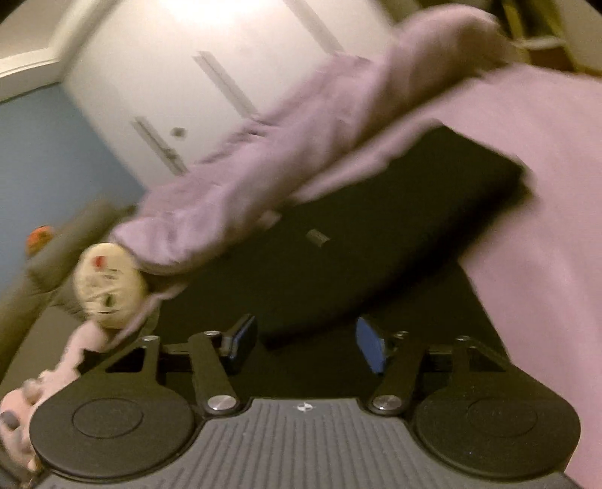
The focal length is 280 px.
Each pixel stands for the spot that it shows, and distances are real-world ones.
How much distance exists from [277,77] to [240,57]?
0.323 metres

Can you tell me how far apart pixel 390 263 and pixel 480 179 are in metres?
0.121

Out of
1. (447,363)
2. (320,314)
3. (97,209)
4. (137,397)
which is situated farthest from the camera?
(97,209)

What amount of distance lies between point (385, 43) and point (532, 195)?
2.009 metres

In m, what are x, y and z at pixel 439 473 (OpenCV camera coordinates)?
(0.024, 0.039, 0.034)

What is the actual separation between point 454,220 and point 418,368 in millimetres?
188

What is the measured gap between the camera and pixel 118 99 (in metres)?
1.778

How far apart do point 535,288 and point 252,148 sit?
99.1cm

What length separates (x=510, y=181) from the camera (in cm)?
20.8

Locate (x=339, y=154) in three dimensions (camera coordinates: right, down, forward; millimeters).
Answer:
(68, -200, 550)

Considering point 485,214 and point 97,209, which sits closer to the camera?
point 485,214

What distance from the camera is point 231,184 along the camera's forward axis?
597mm

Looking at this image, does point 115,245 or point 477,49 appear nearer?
point 477,49

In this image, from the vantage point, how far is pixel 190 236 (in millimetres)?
642

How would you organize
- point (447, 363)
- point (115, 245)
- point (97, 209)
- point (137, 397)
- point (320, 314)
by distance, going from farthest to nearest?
point (97, 209), point (115, 245), point (320, 314), point (447, 363), point (137, 397)

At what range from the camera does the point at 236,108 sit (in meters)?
1.913

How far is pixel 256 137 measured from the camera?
101.5cm

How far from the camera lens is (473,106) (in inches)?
14.81

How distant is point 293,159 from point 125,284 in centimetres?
66.0

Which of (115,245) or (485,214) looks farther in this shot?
(115,245)

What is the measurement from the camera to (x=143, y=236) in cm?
70.9

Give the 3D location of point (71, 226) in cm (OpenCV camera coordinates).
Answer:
(-148.1, -16.4, 130.7)

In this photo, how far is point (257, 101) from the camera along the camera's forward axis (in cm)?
188.2
